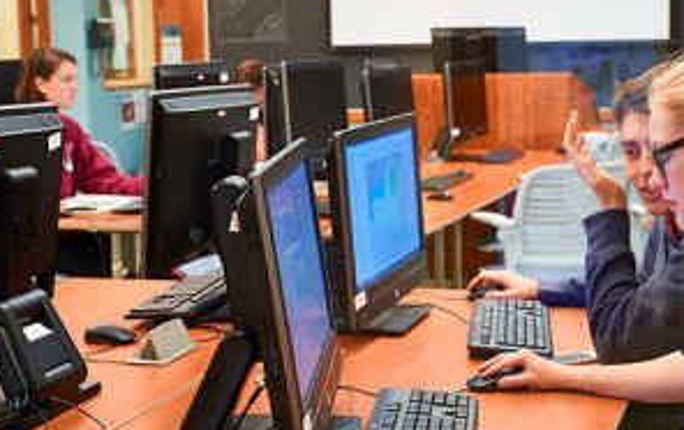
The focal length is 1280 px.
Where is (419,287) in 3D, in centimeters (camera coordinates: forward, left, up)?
(320, -19, -18)

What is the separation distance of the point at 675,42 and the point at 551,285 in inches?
202

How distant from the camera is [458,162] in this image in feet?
21.1

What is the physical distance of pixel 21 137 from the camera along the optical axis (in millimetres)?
2159

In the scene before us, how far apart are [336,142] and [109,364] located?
0.62m

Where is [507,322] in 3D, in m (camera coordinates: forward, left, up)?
(2.63, -0.34, -0.22)

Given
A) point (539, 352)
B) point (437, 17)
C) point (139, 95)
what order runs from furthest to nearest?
point (139, 95) > point (437, 17) > point (539, 352)

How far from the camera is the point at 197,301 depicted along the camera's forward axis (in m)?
2.87

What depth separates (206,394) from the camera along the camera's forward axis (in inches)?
72.0

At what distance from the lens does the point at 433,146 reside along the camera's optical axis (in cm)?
661

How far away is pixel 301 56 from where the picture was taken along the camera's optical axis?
880 cm

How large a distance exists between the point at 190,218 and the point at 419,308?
21.7 inches

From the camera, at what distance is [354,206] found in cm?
247

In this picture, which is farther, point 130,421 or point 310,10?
point 310,10

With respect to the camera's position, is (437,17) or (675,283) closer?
(675,283)

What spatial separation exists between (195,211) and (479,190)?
283 centimetres

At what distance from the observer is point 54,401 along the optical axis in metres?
2.20

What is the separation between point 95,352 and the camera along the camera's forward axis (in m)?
2.59

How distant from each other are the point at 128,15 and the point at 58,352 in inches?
320

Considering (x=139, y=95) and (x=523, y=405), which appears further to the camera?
(x=139, y=95)

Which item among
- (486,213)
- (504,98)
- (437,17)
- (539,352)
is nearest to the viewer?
(539,352)

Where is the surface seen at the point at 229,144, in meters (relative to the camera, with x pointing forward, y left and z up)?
(2.88, 0.25, 0.16)

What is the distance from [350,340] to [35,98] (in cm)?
291
